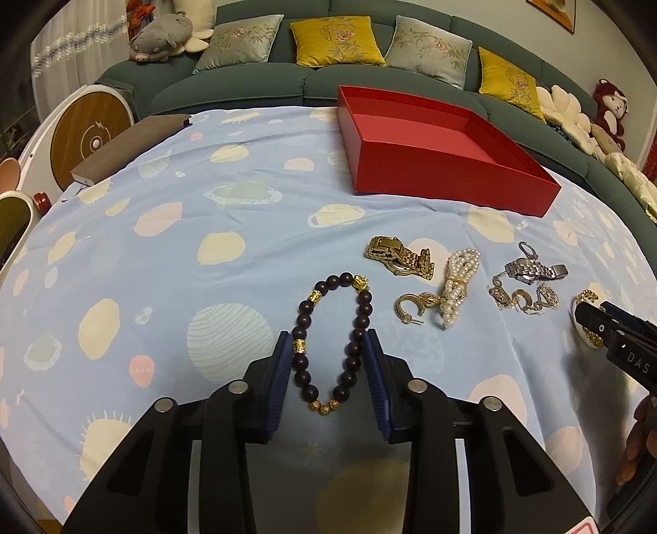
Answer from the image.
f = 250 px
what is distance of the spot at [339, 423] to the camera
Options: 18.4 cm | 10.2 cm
10.2 cm
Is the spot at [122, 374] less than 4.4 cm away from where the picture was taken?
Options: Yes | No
No
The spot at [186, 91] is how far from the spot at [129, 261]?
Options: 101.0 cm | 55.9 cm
101.0 cm
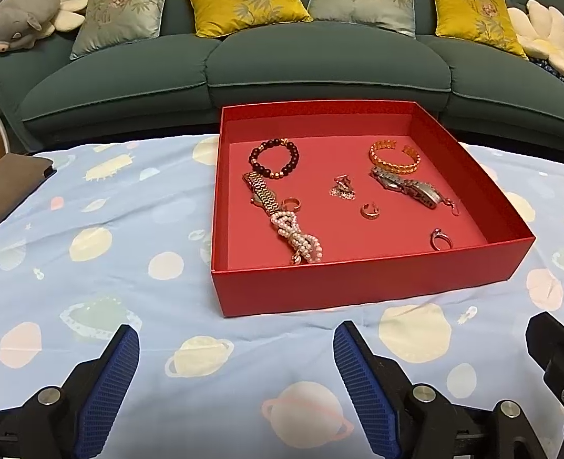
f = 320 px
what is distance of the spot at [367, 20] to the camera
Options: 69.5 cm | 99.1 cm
99.1 cm
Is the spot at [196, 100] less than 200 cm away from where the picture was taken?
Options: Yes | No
Yes
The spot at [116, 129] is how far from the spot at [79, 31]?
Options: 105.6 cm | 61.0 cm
61.0 cm
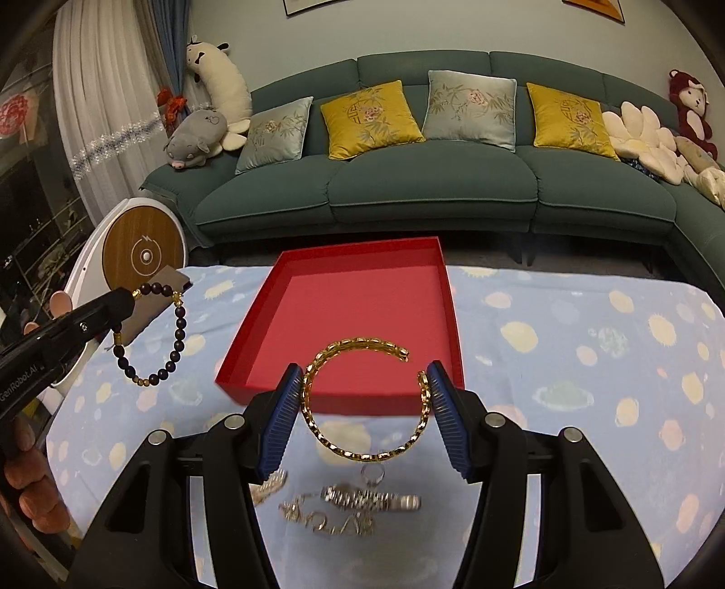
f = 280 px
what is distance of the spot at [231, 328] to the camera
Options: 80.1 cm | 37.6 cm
37.6 cm
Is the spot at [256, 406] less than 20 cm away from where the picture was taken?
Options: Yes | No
Yes
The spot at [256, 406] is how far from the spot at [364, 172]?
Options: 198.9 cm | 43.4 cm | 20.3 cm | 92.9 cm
92.9 cm
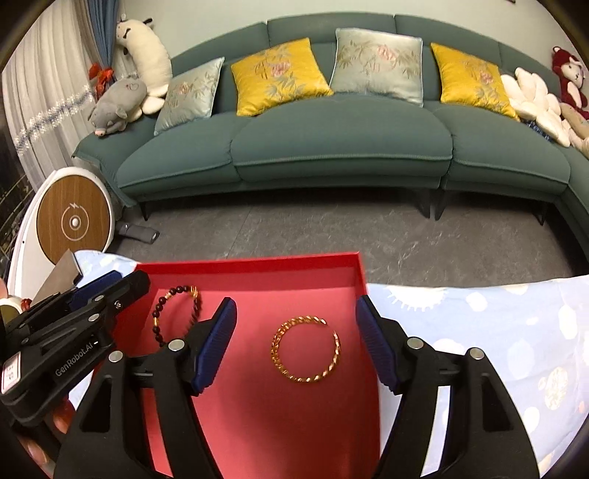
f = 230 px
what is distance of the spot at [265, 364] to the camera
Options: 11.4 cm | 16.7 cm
16.7 cm
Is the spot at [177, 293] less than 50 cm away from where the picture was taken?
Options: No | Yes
Yes
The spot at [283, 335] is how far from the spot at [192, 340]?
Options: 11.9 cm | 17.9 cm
11.9 cm
